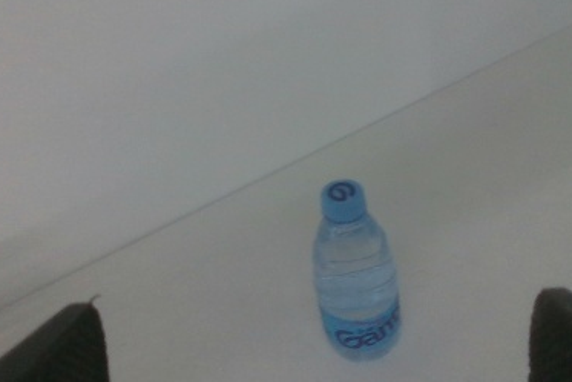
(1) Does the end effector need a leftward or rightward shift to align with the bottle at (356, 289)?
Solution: right
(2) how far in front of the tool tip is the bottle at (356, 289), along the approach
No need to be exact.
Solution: 33 cm
